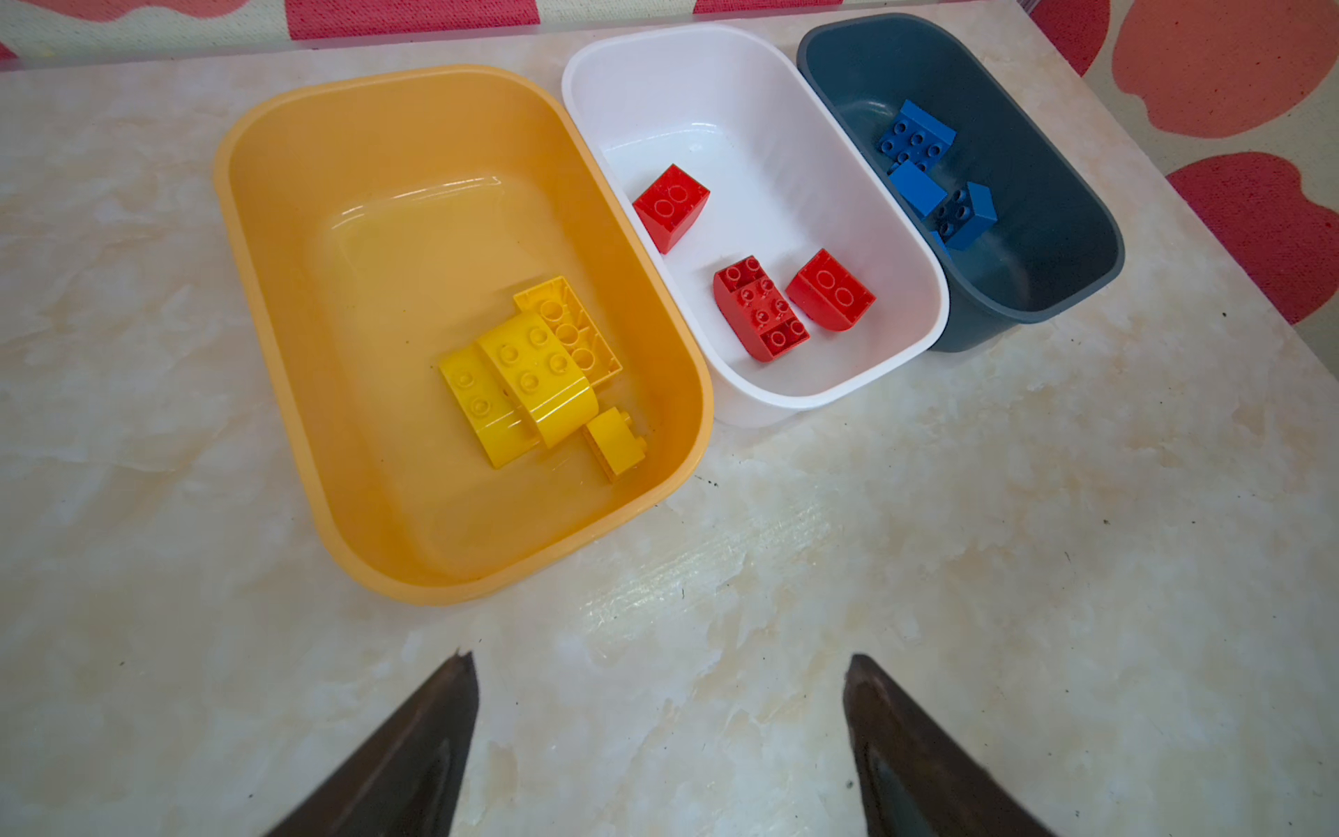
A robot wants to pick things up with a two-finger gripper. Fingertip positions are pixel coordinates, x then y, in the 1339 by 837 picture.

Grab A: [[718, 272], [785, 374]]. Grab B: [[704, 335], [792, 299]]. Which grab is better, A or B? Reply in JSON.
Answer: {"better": "A", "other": "blocked"}

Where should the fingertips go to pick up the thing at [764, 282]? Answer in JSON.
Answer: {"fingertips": [[732, 262], [797, 375]]}

